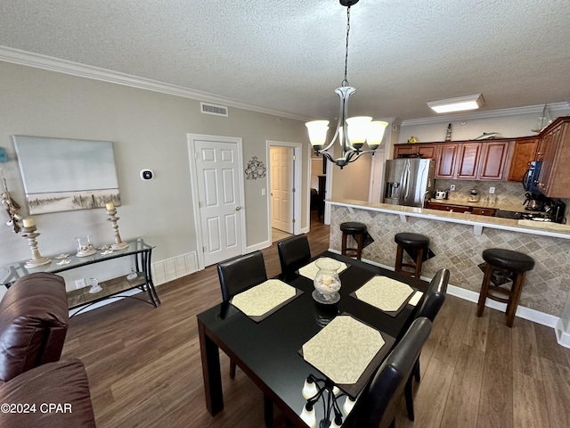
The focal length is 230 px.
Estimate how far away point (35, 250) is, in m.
2.076
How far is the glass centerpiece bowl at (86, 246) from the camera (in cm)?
236.3
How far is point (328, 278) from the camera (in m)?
1.475
